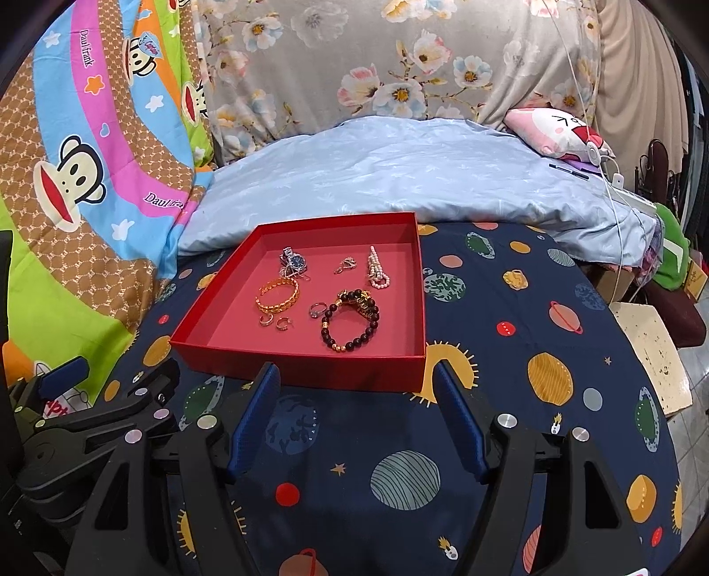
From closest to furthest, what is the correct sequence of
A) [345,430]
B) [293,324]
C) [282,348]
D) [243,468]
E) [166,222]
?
[243,468]
[345,430]
[282,348]
[293,324]
[166,222]

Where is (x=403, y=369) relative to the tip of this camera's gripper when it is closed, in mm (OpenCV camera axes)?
(33, 15, 62)

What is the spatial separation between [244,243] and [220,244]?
0.388 feet

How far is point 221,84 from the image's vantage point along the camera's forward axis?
2.557 feet

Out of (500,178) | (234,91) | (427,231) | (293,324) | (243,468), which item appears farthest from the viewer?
(234,91)

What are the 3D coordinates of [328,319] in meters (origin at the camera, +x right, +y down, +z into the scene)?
(-0.029, 0.022, 0.283)

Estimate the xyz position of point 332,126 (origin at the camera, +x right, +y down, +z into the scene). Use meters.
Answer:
(-0.100, -0.732, 1.004)

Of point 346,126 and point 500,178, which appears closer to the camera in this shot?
point 500,178

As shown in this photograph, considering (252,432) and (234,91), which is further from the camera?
(234,91)

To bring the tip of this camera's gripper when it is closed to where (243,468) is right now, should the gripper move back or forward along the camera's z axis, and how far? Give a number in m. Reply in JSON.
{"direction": "back", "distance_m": 0.066}

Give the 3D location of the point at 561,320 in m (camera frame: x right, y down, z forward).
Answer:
(0.227, 0.024, 0.241)

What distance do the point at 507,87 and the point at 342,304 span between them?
45.89 inches

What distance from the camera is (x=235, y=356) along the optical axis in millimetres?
214

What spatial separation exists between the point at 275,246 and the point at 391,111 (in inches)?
36.08

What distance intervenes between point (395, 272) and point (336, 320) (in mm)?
100

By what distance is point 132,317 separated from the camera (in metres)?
0.337

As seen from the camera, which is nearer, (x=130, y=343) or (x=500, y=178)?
(x=130, y=343)

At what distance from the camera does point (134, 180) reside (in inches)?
18.00

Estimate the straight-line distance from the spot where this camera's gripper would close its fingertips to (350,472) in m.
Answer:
0.099

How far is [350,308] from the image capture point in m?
0.300

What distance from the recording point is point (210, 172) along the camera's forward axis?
28.66 inches

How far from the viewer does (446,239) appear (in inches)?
15.02

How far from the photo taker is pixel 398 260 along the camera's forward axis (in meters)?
0.356

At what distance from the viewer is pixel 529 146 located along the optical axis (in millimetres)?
772

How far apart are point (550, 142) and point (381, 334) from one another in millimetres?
932

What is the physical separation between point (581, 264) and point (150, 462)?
655 millimetres

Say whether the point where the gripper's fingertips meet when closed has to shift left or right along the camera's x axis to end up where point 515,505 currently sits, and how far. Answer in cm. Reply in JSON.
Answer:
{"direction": "right", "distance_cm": 3.4}
